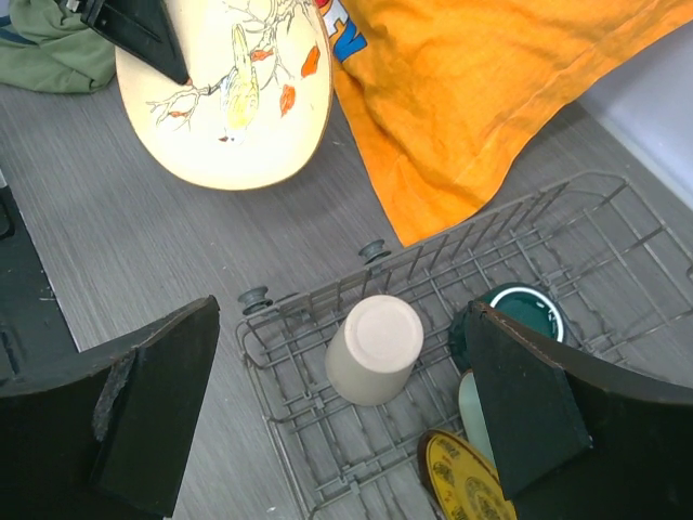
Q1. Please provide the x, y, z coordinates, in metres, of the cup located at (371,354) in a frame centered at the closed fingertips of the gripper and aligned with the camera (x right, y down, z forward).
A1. (0.020, 0.052, 0.163)

